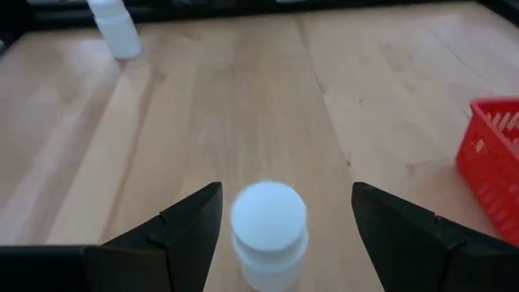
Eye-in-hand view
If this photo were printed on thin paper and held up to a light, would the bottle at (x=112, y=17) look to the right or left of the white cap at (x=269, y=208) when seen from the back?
Right.

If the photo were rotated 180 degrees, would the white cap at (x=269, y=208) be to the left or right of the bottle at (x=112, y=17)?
Left.

